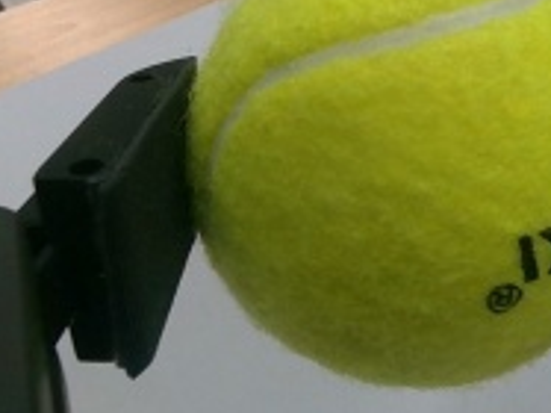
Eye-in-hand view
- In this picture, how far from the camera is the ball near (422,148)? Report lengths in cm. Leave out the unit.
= 7.5
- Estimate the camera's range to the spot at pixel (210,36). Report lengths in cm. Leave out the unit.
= 37.0
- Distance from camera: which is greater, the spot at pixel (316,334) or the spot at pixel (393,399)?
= spot at pixel (393,399)
